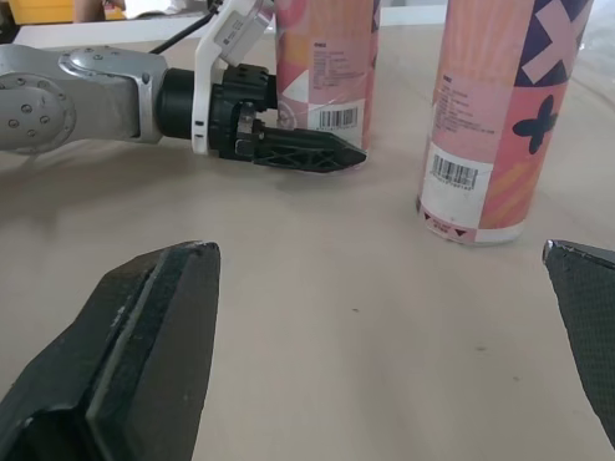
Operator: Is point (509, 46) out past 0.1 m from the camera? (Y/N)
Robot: Y.
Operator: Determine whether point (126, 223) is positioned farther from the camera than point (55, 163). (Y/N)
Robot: N.
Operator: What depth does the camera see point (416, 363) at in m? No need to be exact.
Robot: Around 0.22 m.
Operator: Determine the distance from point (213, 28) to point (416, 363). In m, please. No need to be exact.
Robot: Around 0.23 m.
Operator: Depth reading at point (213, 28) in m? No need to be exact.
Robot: Around 0.30 m.
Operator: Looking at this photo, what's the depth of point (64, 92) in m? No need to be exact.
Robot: Around 0.30 m.
